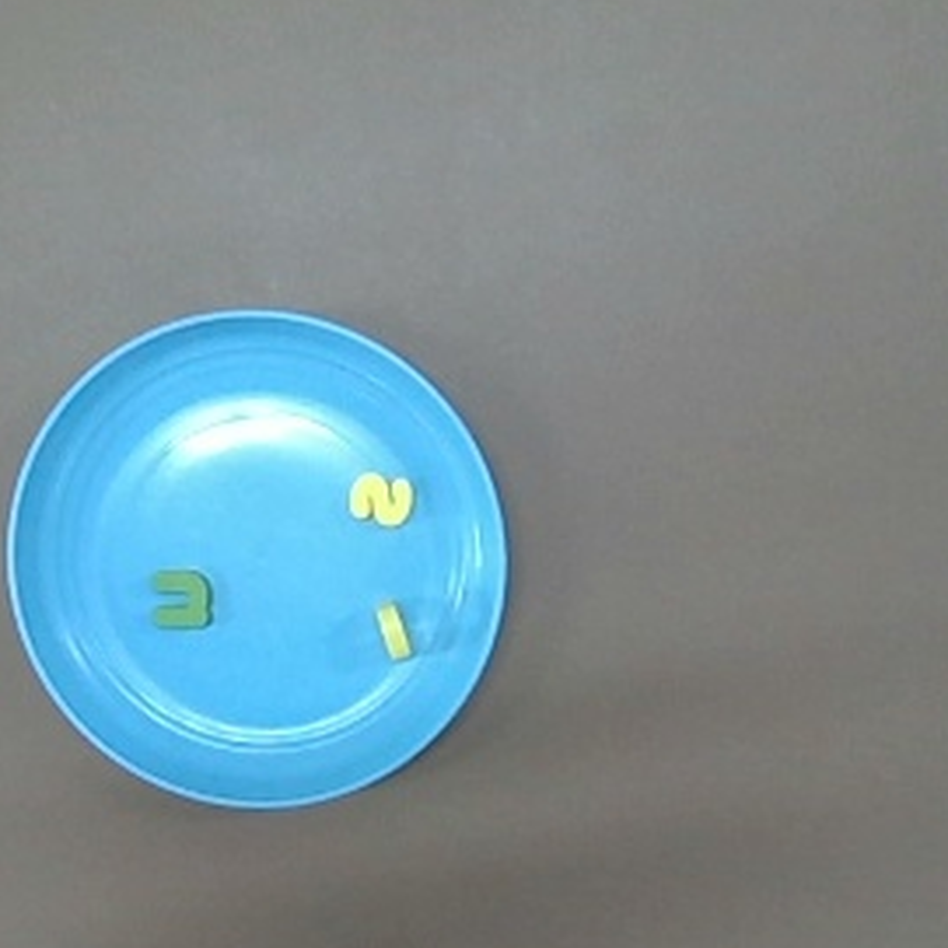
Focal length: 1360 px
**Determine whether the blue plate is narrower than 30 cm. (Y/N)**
Y

